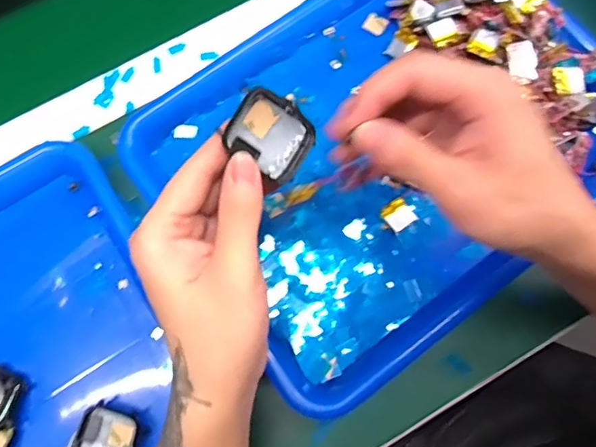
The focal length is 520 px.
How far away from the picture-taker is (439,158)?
0.246m

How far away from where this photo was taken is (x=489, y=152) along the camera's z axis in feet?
0.788

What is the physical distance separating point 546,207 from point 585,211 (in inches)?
0.92

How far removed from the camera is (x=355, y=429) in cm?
36.1

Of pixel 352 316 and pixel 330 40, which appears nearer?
pixel 352 316

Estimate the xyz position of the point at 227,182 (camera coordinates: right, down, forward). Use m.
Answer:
(-0.034, -0.020, 0.246)

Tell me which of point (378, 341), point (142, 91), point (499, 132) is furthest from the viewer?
point (142, 91)

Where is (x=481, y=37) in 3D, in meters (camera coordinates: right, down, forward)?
(0.133, -0.136, 0.378)

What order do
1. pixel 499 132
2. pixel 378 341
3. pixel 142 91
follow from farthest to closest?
pixel 142 91 → pixel 378 341 → pixel 499 132

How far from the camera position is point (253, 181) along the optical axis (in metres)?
0.247

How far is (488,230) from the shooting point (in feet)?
0.816

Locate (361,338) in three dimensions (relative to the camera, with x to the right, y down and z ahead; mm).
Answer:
(42, 77, 357)

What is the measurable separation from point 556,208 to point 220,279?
156 millimetres

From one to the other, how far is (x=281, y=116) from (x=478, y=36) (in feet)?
0.656

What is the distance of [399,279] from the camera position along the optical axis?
36.6 centimetres

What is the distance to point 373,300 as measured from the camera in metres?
0.363

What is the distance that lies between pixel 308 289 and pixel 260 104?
15.1cm

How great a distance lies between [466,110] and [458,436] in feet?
0.992

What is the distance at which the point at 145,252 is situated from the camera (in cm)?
24.1

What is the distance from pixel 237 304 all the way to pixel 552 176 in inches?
6.07

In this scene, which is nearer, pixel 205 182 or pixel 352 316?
pixel 205 182

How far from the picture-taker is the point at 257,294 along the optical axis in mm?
245

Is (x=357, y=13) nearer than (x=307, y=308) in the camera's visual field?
No
